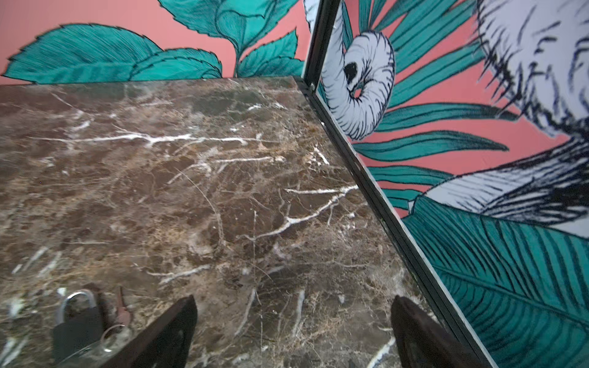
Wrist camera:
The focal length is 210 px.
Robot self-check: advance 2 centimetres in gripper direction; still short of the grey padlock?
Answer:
Yes
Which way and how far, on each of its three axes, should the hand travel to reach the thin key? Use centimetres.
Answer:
15.4 centimetres left, 9.4 centimetres down and 6.1 centimetres forward in the hand's frame.
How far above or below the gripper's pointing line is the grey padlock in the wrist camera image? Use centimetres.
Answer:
8.7 centimetres down in the tool frame.
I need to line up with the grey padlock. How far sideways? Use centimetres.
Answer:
Best guess: 17.7 centimetres left.
